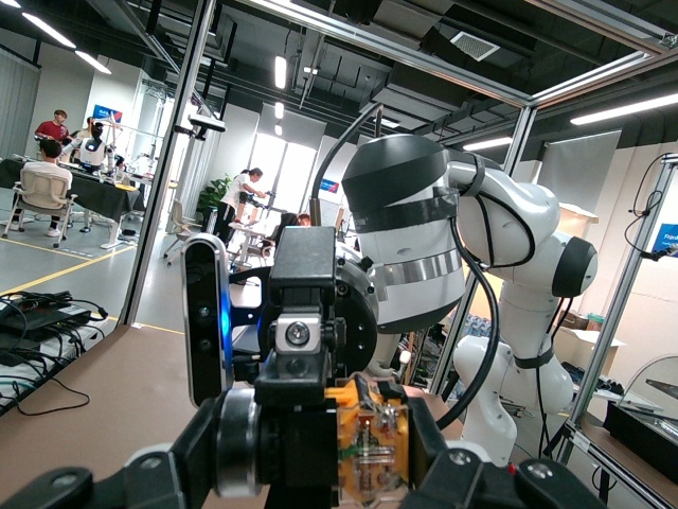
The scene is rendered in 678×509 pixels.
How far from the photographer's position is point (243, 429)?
131mm

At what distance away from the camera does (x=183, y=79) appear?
4.009 ft

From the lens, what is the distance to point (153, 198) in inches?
50.38

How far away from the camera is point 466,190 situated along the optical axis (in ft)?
1.83

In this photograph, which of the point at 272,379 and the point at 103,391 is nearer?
the point at 272,379

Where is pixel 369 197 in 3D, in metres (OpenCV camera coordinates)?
(0.024, -0.055, 0.367)

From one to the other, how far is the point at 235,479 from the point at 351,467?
0.120 feet

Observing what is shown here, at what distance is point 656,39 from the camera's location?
0.93 m

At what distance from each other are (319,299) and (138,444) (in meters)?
0.84

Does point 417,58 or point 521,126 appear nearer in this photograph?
point 417,58

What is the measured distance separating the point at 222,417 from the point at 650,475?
6.243 feet

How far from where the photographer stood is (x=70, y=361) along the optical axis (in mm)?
1037

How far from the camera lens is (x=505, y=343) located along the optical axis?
2.685 ft

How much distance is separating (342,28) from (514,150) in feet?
2.42

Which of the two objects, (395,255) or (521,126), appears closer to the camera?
(395,255)

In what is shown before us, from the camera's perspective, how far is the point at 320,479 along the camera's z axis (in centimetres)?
13.1

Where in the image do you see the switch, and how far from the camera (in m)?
(366, 446), 0.131 m

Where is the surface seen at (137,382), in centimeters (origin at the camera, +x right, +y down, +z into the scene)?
(-52.1, 31.2, 103.5)
